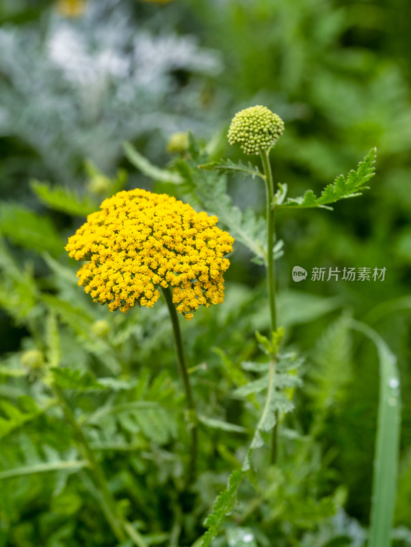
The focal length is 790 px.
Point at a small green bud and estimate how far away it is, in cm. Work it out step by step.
Pixel: (255, 129)
Edges: (228, 135), (283, 123)
Apparent span = sqrt((283 - 228)^2 + (135 - 123)^2) = 56 px
Actual span ≈ 2.3 cm
Distance from the camera = focal length * actual span / apparent span = 790 * 2.3 / 56 = 32.4 cm
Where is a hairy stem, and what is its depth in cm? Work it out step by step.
Pixel: (271, 267)
Edges: (268, 152), (273, 461)
Apparent span = sqrt((273 - 268)^2 + (461 - 152)^2) = 309 px
Actual span ≈ 13.5 cm
Distance from the camera = focal length * actual span / apparent span = 790 * 13.5 / 309 = 34.5 cm
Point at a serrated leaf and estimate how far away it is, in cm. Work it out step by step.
Pixel: (223, 204)
Edges: (180, 158), (266, 261)
Apparent span = sqrt((266 - 180)^2 + (261 - 158)^2) = 134 px
Actual span ≈ 6.3 cm
Distance from the camera = focal length * actual span / apparent span = 790 * 6.3 / 134 = 37.1 cm
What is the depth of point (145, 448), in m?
0.439
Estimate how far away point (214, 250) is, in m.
0.318
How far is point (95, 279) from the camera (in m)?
0.311
